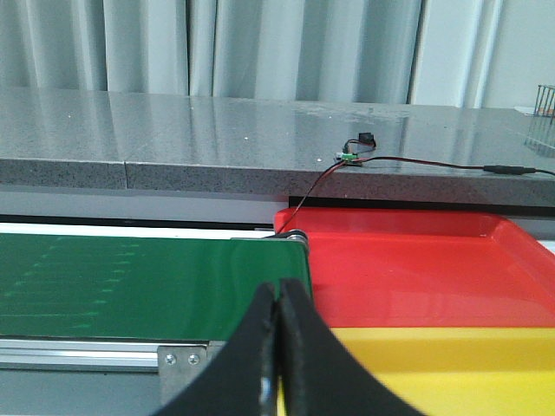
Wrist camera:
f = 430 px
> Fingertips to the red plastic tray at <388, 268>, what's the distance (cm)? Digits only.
43.0
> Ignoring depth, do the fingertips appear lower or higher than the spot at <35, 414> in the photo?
higher
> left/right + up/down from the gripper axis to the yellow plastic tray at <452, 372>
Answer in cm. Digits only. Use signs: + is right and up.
(14.3, -19.1)
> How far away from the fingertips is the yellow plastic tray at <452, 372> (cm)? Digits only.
30.5
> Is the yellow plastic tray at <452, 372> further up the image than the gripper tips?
no
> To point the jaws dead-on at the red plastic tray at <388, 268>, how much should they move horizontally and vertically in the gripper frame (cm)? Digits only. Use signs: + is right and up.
(13.2, -19.2)
